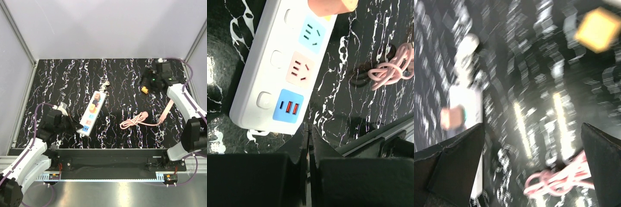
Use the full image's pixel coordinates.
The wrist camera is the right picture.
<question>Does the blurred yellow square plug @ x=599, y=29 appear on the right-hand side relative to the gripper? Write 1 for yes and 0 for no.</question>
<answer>1</answer>
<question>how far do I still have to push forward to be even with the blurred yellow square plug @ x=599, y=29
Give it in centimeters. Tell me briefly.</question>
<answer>Roughly 14.6 cm ahead of the tips.</answer>
